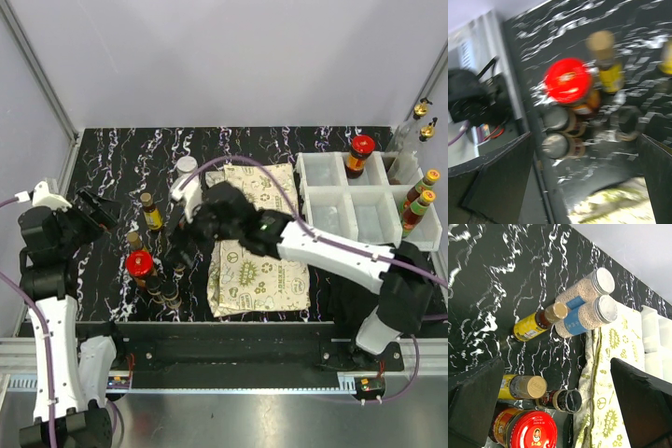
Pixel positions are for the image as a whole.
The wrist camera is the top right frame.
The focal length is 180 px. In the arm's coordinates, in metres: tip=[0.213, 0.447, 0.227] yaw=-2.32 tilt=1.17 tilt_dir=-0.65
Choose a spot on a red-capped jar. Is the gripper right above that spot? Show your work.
Red-capped jar: at (568, 80)
Where the gripper would land: (611, 154)
Offset right in the picture ~ -0.039 m
Offset up in the picture ~ 0.091 m
Picture right, in the arm's axes = (cos(yaw), sin(yaw)) = (cos(-2.32), sin(-2.32)) = (-0.681, -0.732)
Picture up, in the arm's axes = (-sin(yaw), cos(yaw)) = (0.732, -0.681)
Move = offset right * picture right + offset up * picture up = -0.039 * (-0.681, -0.732) + 0.091 * (0.732, -0.681) = (0.093, -0.033) m
Goal = tip + move = (0.213, 0.447) + (0.093, -0.033) = (0.306, 0.414) m
Length of the move = sqrt(0.093**2 + (-0.033)**2) = 0.099 m
Lined up (within 0.02 m)? 0.099 >= 0.02, so no
